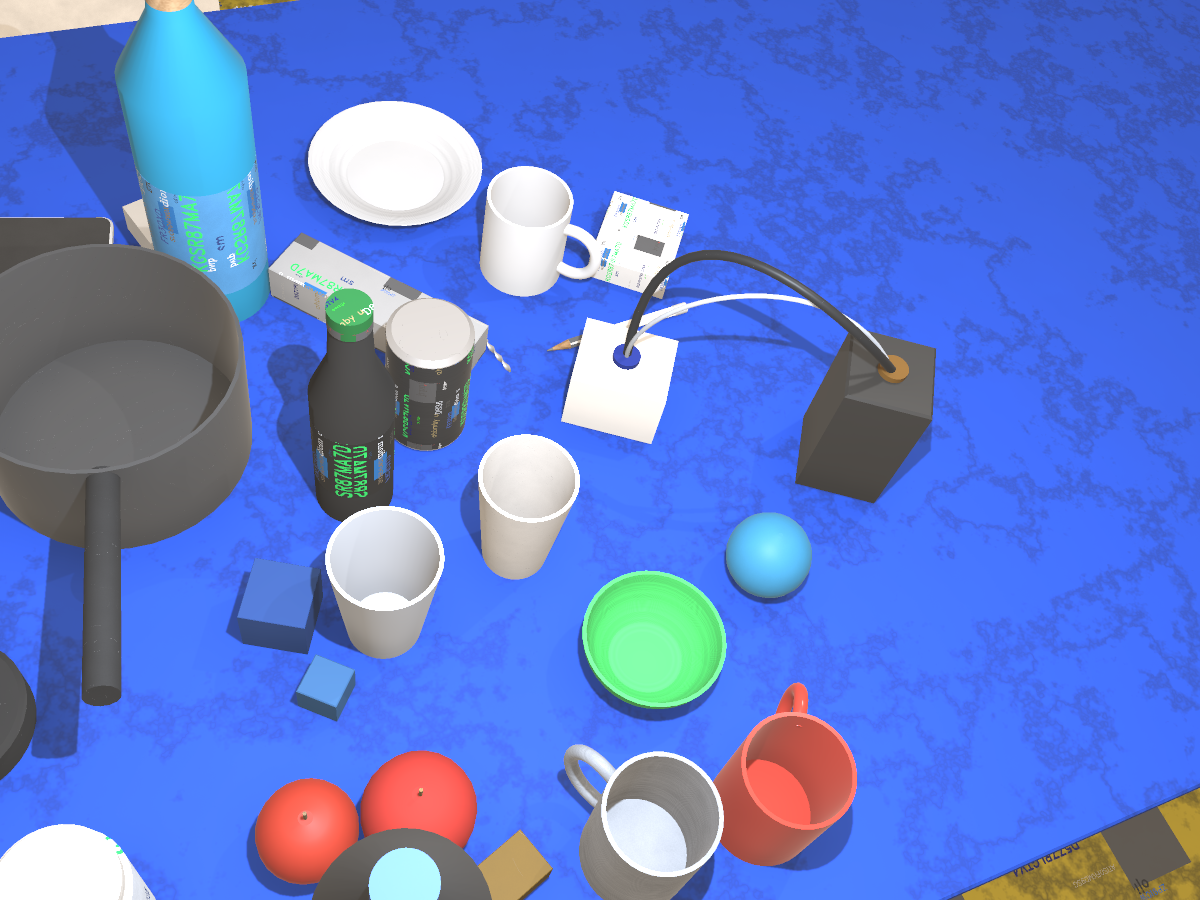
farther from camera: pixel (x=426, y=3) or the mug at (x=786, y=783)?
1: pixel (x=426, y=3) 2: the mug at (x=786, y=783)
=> 1
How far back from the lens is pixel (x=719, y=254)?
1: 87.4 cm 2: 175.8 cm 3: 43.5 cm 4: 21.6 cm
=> 1
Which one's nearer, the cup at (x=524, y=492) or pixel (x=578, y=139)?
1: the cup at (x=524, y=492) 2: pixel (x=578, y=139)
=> 1
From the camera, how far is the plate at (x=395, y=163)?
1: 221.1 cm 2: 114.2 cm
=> 2
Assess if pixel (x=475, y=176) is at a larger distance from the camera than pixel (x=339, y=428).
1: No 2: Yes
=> 2
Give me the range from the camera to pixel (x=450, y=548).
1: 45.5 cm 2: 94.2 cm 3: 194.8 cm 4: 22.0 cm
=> 2
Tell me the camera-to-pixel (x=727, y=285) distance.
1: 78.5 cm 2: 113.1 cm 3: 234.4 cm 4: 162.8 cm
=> 2
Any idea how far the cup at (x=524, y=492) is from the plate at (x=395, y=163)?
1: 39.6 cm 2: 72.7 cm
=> 1
